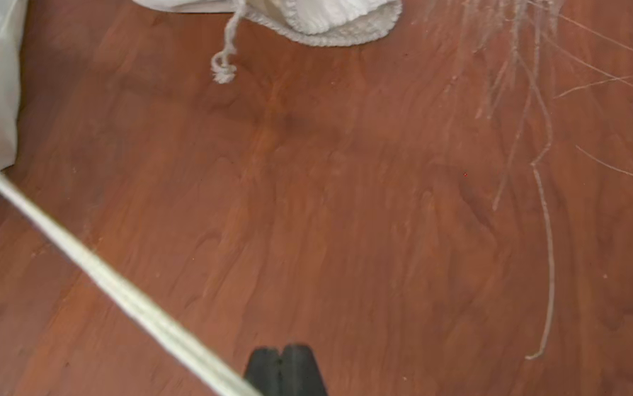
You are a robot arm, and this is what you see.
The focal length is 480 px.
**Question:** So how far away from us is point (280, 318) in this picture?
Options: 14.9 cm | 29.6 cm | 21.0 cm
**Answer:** 29.6 cm

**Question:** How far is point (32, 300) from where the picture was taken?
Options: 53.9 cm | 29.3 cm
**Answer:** 29.3 cm

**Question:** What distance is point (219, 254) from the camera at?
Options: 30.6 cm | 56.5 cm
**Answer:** 30.6 cm

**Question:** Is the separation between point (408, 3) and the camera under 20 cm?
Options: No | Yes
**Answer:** No

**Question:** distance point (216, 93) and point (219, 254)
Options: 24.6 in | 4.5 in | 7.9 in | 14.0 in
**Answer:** 4.5 in

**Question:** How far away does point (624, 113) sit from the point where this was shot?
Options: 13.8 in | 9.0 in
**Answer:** 13.8 in

